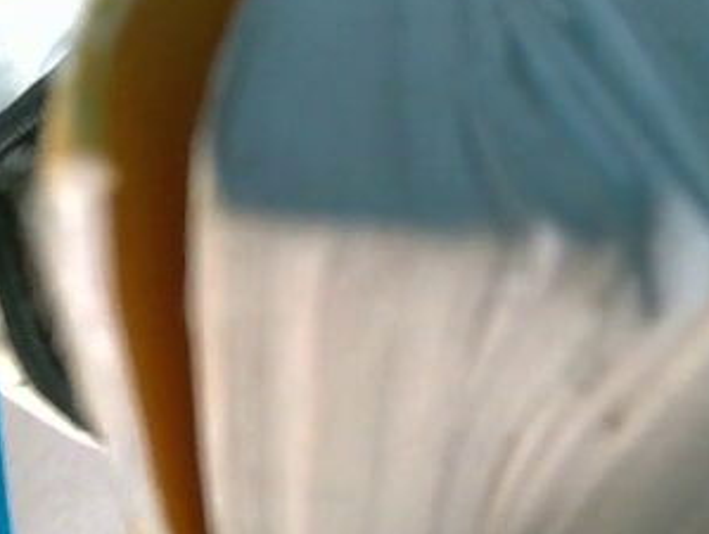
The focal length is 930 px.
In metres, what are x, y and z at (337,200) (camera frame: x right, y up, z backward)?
(-0.001, 0.003, -0.048)

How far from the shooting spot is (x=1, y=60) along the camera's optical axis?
19.3cm

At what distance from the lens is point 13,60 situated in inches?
7.57

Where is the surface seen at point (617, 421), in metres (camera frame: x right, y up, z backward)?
(0.014, -0.008, -0.049)

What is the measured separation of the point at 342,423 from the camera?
0.048 metres

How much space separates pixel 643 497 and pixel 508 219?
0.017 meters

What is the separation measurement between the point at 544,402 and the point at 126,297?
0.075ft

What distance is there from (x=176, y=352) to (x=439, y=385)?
1.5 cm

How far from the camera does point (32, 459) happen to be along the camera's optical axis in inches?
32.10

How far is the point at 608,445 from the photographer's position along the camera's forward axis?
49 mm

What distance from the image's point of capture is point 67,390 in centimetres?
23.4

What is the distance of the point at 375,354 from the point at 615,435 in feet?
0.044

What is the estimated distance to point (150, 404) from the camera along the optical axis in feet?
0.166

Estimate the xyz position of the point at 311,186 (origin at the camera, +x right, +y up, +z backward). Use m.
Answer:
(-0.002, 0.004, -0.048)

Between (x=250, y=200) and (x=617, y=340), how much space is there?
20 millimetres

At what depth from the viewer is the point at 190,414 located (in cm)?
5.1

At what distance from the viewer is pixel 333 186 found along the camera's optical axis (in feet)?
0.159
